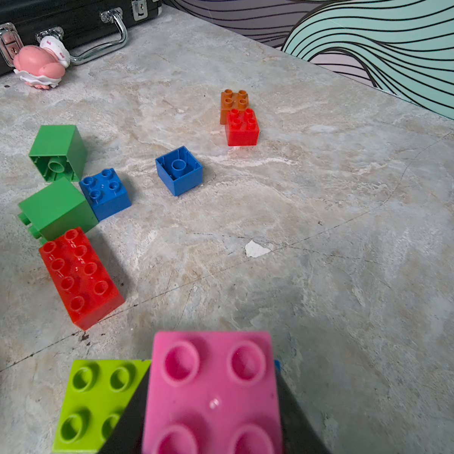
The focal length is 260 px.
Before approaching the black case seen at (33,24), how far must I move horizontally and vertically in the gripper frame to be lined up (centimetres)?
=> 22.6 centimetres left / 15.7 centimetres up
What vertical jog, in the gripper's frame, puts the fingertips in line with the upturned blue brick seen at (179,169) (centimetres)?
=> 2.5 centimetres up
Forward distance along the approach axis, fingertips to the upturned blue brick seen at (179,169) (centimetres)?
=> 16.9 centimetres
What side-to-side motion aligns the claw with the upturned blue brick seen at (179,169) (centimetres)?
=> 2.7 centimetres left
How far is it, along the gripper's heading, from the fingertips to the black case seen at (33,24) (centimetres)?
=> 33.5 centimetres
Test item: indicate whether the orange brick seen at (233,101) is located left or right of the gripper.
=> right
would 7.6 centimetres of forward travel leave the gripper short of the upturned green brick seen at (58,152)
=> yes
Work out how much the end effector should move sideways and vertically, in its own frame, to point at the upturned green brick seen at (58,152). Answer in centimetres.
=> 13.5 centimetres left / 4.0 centimetres up
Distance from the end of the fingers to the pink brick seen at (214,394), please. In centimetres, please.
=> 3.3 centimetres
